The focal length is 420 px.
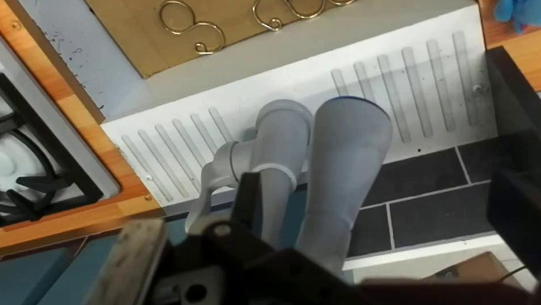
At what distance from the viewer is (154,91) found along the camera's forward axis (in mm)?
417

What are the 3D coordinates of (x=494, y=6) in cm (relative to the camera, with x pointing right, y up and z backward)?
(15.5, 10.1, -27.5)

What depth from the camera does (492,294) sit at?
3.49 inches

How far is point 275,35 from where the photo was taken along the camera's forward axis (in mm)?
411

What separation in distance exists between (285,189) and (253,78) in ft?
0.329

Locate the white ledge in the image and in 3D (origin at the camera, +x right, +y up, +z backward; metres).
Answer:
[308, 84], at (0.032, 0.056, -0.340)

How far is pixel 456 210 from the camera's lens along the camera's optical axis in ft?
0.938

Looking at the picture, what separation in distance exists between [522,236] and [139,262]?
0.117 meters

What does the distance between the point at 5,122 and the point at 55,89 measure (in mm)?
46

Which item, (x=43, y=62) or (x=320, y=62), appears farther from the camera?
(x=43, y=62)

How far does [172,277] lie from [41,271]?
364mm

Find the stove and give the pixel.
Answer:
(0, 157)

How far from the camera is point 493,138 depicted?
0.331m

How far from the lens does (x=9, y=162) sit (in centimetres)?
41.2

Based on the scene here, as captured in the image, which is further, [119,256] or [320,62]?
[320,62]

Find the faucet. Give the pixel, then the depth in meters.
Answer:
(281, 140), 0.325 meters

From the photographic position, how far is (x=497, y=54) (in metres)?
0.288

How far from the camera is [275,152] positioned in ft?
1.039

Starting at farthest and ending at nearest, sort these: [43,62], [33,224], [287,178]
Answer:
[33,224] → [43,62] → [287,178]

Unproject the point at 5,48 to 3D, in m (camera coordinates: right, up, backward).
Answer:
(-0.214, 0.085, -0.360)
